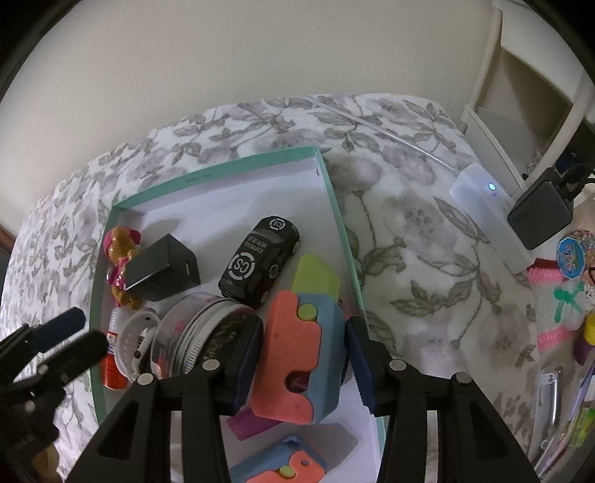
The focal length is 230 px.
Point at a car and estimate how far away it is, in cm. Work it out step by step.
Pixel: (260, 260)
Edge pixels: (238, 247), (279, 273)
Apparent size = √((279 − 238)² + (273 − 247)²) = 49 px
Physical size ≈ 3.4 cm
Distance = focal length × physical size / apparent size = 230 × 3.4 / 49 = 16.0 cm
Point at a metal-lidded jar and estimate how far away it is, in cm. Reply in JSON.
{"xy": [193, 334], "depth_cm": 9.4}
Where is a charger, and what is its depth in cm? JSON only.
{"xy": [164, 273], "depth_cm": 13.9}
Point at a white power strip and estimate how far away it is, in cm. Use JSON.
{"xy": [480, 193], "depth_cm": 16.0}
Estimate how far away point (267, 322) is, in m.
0.111
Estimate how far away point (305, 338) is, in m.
0.106
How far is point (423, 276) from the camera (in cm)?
16.4
